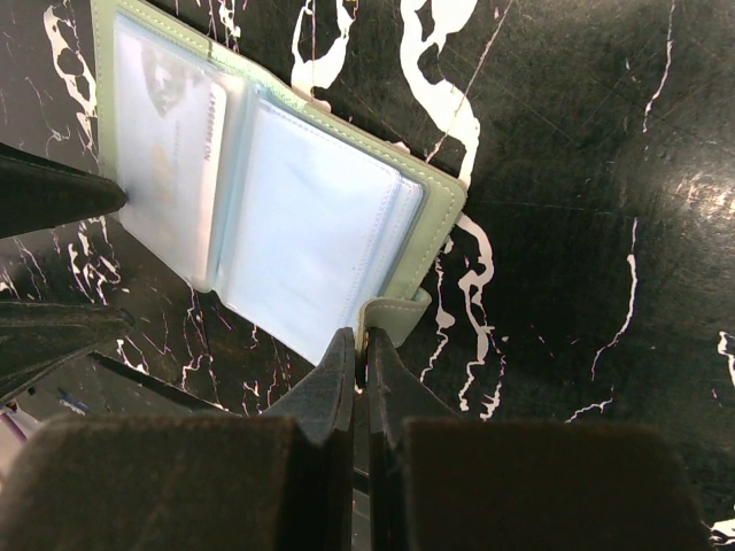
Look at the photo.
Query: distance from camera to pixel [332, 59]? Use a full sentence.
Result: The distance from the camera to pixel [332, 59] comes out to 13.8 cm.
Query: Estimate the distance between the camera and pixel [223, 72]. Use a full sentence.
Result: The camera is separated from pixel [223, 72] by 14.9 cm.
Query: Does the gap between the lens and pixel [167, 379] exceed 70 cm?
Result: Nope.
